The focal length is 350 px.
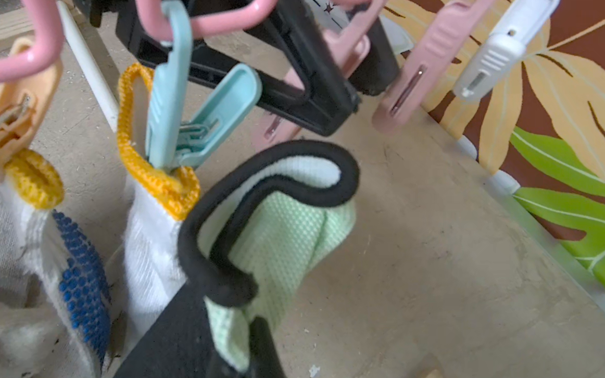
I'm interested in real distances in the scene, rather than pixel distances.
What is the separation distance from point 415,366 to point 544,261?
0.517 feet

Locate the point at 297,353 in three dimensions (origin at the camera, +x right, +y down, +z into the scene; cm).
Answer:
(-0.7, 10.4, 26.3)

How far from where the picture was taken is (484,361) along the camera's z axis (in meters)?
0.30

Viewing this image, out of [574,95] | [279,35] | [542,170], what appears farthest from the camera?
[542,170]

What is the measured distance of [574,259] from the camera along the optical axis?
38.9cm

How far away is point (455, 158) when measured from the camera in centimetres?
39.5

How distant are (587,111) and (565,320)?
0.16 metres

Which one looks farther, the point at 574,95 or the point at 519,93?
the point at 519,93

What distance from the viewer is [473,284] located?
0.33m

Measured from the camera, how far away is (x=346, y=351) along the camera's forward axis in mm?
275

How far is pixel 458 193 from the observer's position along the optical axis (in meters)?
0.36

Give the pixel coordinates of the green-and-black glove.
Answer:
(278,238)

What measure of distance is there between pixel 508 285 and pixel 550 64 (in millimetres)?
172

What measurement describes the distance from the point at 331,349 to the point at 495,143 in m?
0.25

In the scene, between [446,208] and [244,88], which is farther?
[446,208]

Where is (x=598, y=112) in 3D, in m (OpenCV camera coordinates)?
(0.224, -0.059, 0.311)

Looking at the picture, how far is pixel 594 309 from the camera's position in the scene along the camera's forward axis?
35.2 cm

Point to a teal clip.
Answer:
(176, 98)

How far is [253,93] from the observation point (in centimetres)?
11.4
